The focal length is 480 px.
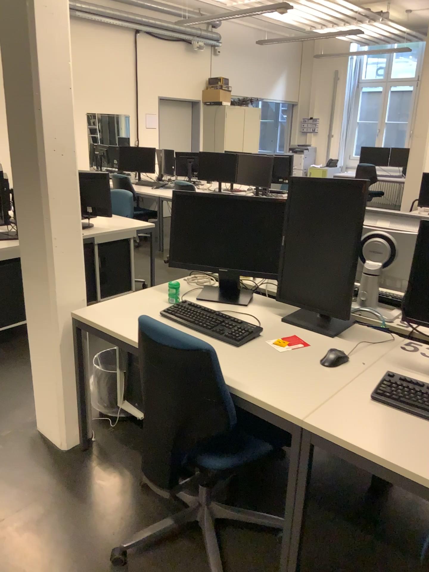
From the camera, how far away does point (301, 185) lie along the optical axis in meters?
2.03

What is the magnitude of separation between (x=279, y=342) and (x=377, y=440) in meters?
0.63

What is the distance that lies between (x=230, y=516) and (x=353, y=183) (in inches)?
53.9

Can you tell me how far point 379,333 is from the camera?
201cm

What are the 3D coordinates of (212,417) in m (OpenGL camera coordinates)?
(0.00, -0.43, -1.48)

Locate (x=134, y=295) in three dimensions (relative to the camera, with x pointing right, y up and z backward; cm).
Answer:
(-39, -7, -233)

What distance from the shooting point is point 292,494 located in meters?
1.48

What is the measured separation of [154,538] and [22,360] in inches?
70.1

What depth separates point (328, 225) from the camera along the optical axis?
1938mm

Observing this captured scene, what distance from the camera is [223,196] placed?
2211 millimetres

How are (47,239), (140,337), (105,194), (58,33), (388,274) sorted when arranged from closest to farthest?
(140,337), (58,33), (47,239), (388,274), (105,194)

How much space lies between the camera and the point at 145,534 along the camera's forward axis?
1.86 m

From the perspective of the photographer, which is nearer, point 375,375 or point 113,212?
point 375,375

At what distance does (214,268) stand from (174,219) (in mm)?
308

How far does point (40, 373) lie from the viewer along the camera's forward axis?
2.31m

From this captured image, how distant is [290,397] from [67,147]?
1.35 meters

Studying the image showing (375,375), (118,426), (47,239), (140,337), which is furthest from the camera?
(118,426)

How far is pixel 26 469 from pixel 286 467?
122cm

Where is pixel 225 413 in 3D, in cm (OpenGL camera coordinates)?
(4, -41, -147)

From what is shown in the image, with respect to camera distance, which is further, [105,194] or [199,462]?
[105,194]

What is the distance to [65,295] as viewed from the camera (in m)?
2.11

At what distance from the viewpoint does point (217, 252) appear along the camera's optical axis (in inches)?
88.9

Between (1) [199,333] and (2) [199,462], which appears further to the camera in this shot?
(1) [199,333]
